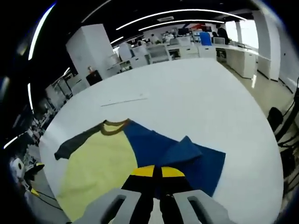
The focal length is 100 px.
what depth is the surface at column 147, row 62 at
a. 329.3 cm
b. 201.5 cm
b
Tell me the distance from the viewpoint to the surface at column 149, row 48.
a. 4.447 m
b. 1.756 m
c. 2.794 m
b
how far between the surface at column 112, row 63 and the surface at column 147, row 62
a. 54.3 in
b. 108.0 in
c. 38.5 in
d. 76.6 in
c
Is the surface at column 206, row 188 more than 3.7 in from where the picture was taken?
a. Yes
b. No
a
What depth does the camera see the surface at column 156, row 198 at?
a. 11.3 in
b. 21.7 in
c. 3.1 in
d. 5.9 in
d
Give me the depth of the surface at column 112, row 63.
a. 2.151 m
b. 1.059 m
a
